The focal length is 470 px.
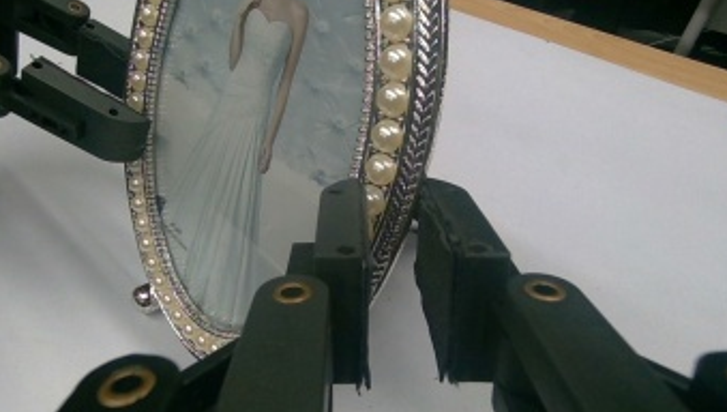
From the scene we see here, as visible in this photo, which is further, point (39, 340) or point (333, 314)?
point (39, 340)

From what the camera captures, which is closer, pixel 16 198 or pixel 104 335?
pixel 104 335

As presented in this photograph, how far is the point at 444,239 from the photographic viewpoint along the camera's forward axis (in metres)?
0.08

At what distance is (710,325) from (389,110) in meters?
0.19

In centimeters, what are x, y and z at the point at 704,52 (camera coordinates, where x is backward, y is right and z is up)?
(-143.6, 104.5, 47.2)

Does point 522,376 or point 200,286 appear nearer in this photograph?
point 522,376

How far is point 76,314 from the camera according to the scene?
0.19 m

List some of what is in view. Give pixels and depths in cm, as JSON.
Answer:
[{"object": "white tabletop", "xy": [622, 166], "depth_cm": 27.5}]

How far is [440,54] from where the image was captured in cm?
9.3

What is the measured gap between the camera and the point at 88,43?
16.8 cm

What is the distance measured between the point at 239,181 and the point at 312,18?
0.06 m

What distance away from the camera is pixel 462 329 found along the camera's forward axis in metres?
0.08

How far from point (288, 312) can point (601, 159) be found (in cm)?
26.4

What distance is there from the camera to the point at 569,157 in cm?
27.7

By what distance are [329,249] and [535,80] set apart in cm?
30.8

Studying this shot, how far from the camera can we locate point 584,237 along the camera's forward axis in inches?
9.28

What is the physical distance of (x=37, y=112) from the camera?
146 millimetres

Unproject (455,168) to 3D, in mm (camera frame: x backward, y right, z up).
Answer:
(-266, 52, 22)
